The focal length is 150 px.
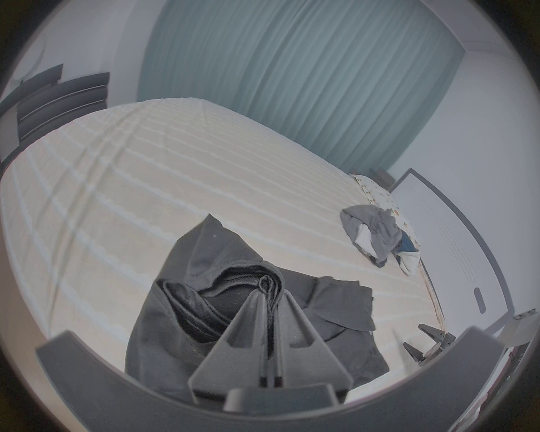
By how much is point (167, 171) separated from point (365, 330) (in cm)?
55.5

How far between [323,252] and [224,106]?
164.9 cm

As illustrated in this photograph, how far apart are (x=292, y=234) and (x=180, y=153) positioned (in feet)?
1.246

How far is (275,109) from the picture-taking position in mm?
1235

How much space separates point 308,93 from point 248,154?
3.792 ft

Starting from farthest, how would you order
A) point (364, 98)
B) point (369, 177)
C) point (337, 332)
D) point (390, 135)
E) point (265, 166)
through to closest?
1. point (369, 177)
2. point (390, 135)
3. point (364, 98)
4. point (265, 166)
5. point (337, 332)

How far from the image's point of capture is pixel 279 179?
49.9cm

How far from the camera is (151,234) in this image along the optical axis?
19.2 cm

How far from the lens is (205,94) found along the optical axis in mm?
1193

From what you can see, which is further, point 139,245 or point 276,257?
point 276,257

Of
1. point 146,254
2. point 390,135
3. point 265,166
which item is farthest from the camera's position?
point 390,135

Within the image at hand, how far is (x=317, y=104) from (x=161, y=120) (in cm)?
131.5

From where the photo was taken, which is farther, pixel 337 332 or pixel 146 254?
pixel 337 332

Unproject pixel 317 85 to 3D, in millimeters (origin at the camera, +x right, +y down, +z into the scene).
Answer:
(438, -1209, 1022)

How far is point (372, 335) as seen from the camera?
228mm

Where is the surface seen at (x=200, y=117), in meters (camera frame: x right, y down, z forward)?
(-0.359, -0.513, 0.622)

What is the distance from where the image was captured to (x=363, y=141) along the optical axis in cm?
125.8

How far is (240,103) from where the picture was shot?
123.5 cm

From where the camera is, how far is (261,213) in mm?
343

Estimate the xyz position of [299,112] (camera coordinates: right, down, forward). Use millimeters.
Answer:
(288, -1011, 1215)

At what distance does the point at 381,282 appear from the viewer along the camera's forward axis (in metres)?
0.375

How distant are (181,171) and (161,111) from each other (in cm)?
52.6

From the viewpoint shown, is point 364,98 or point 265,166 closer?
point 265,166
